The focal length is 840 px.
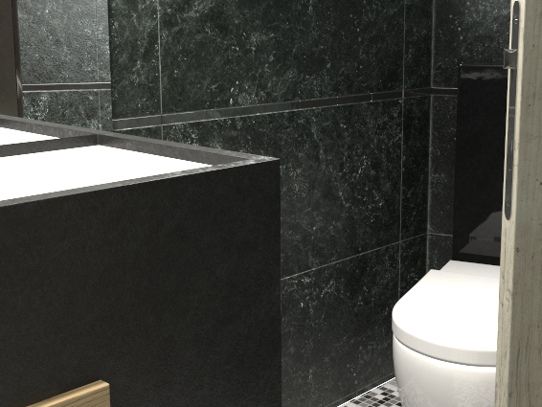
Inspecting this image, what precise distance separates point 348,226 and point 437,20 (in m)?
0.83

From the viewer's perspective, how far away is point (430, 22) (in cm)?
298

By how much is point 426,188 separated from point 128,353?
1878 millimetres

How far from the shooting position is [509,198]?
1.03 m

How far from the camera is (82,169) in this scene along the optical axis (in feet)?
6.11

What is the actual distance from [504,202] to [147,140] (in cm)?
104

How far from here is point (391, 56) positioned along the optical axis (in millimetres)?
2852

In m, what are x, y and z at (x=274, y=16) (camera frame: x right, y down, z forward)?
(0.01, -0.55, 2.43)

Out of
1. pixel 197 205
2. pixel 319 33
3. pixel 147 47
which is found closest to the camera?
pixel 197 205

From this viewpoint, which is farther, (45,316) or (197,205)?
(197,205)

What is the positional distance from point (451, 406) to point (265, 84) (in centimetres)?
104

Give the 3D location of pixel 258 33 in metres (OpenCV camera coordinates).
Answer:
(-0.04, -0.49, 2.40)

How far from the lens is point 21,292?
4.26 ft

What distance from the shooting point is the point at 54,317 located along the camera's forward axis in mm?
1345

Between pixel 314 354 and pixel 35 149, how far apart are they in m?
1.27

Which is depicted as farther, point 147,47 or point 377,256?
point 377,256

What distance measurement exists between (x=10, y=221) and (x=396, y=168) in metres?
1.90

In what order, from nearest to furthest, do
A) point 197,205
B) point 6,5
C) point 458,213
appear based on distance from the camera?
point 197,205
point 6,5
point 458,213

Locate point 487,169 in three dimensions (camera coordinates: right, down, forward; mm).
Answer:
(726, -116, 2767)

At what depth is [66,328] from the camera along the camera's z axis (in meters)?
1.37

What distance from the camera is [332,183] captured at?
2.73 meters

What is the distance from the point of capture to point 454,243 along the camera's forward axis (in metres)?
2.87
